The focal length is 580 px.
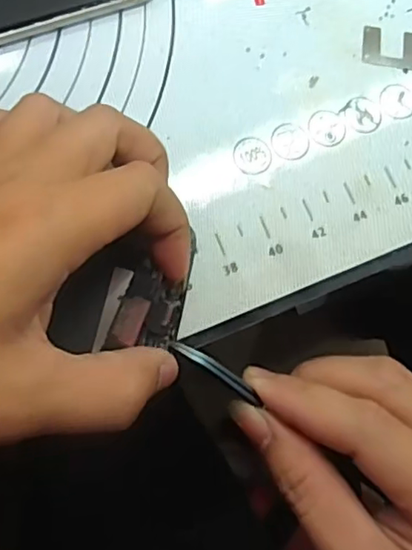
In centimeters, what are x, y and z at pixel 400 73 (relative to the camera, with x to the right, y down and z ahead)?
(9.0, -9.3, 25.7)

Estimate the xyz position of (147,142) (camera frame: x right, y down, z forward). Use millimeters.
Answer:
(-22, -51, 219)

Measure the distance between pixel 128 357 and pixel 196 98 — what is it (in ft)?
0.377

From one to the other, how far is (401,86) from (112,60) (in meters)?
0.133

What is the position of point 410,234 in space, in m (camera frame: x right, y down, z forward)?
(0.085, -0.019, 0.248)

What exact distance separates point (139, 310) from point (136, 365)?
1.11 inches

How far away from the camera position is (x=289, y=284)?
0.243 meters

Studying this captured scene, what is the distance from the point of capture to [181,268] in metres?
0.229

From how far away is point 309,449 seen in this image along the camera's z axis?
235mm

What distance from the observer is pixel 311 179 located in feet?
0.815

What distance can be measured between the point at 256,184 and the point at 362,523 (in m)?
0.124

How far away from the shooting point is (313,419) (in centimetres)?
22.9

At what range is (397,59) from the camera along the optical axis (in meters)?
0.257

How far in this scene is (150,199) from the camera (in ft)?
0.656

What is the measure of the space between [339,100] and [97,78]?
109 millimetres

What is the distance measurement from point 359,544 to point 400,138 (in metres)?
0.153

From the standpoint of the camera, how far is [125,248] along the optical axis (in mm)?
239

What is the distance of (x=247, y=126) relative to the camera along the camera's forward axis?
0.820 ft
